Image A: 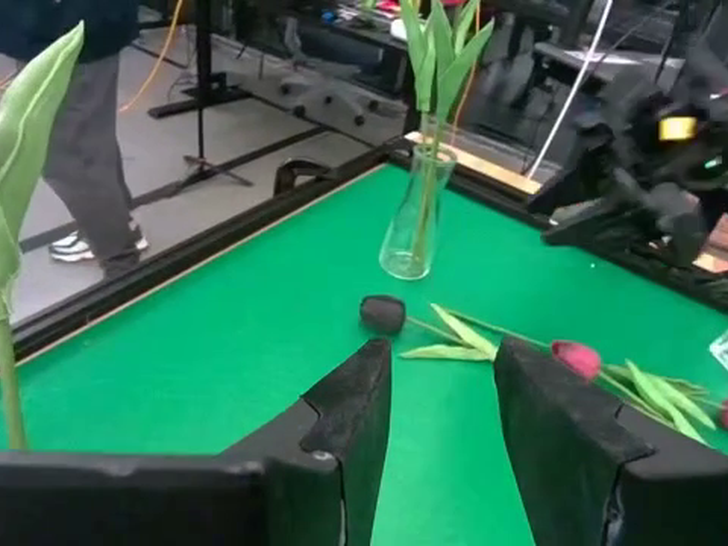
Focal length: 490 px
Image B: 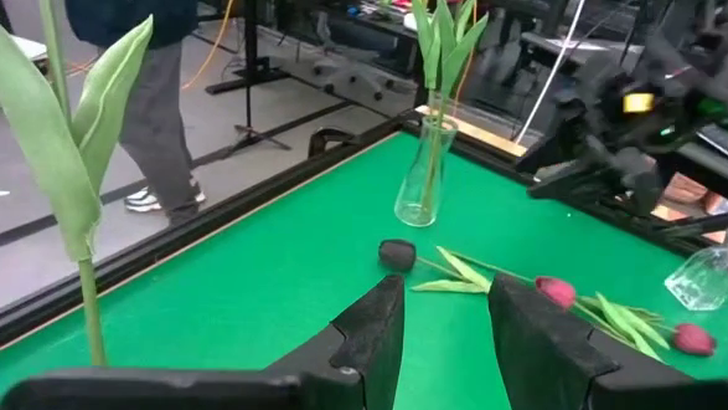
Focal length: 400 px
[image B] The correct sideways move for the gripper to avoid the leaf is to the right.
